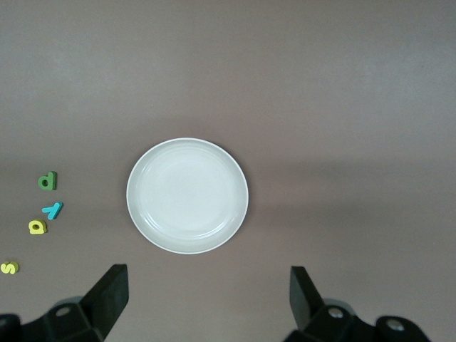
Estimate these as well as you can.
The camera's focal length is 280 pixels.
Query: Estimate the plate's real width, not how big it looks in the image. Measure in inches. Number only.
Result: 7.7
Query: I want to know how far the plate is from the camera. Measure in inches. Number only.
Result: 18.4
